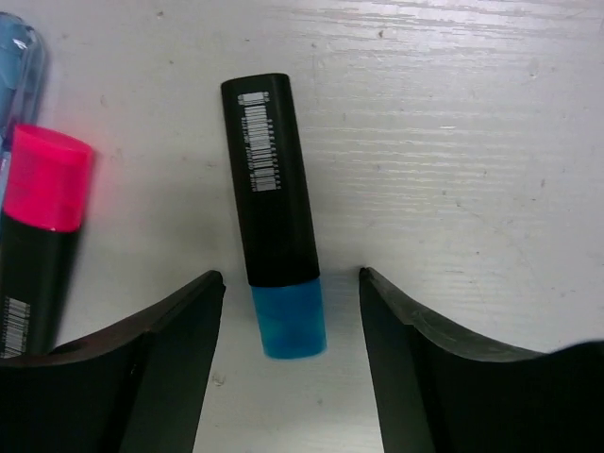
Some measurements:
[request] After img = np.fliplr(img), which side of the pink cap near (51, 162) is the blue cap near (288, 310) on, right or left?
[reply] left
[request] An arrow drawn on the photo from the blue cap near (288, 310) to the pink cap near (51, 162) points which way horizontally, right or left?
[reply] left
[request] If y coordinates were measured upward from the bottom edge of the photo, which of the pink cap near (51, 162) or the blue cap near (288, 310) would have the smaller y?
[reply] the blue cap
